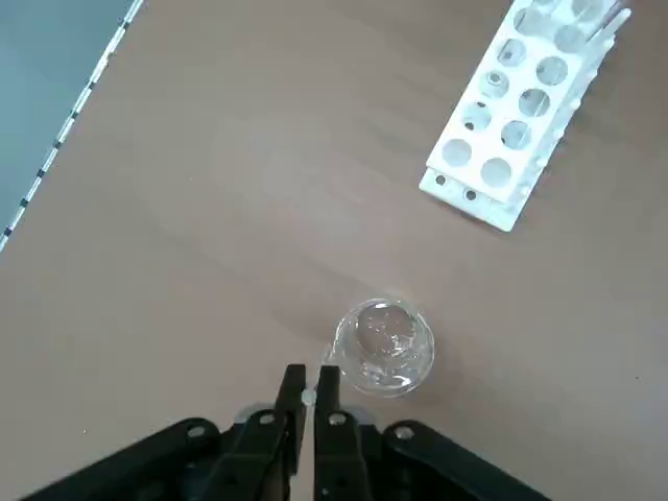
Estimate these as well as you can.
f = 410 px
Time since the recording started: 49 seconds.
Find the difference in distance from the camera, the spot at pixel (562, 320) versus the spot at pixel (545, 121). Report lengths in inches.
3.3
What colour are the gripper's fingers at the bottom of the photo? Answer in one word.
Black
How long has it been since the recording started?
It has been 49 seconds since the recording started.
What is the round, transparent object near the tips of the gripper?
A glass beaker
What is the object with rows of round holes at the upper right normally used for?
Holding test tubes
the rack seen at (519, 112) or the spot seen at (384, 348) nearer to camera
rack
